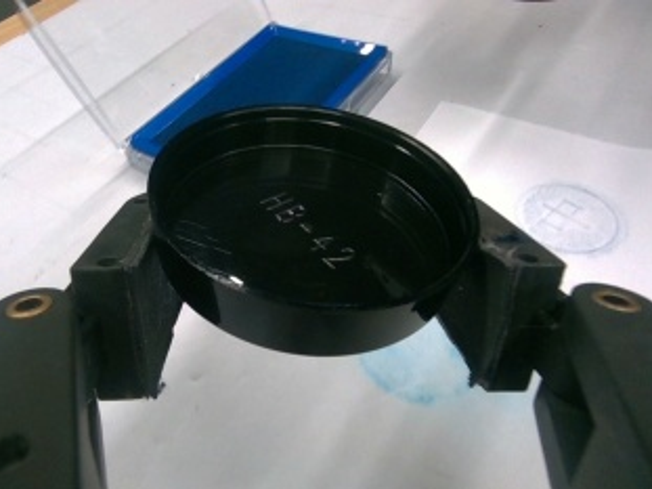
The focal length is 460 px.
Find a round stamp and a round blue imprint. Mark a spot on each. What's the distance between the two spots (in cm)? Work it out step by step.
Round stamp: pixel (571, 221), depth ≈ 18.8 cm
Round blue imprint: pixel (416, 370), depth ≈ 15.8 cm
Gap in the image plane ≈ 9.2 cm
Depth gap = 18.8 − 15.8 = 3.0 cm
Total distance = √(gap in the image plane² + depth gap²) = √(9.2² + 3.0²) = 9.7 cm
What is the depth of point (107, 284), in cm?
7.3
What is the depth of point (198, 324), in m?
0.18
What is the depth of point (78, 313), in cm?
7.5
